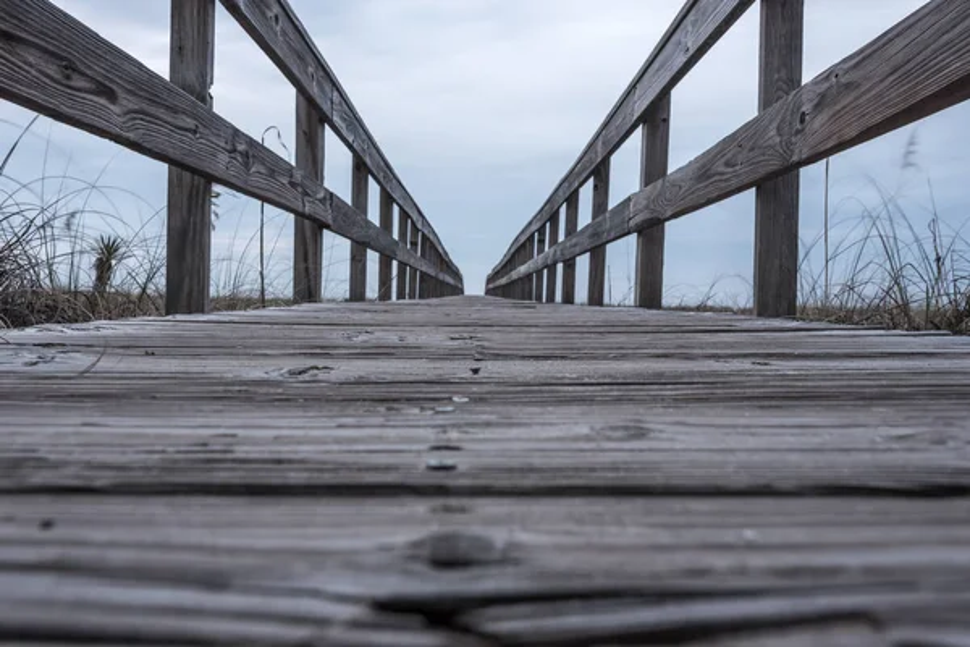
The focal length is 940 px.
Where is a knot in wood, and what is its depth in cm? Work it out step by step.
Position in the image: (458, 550)
Edge pixels: (416, 545), (501, 550)
Size in the image = √((501 - 416)² + (550 - 545)²) = 85 px
True size ≈ 1.7 cm
Distance from the camera = focal length × true size / size in the image = 940 × 1.7 / 85 = 18.8 cm
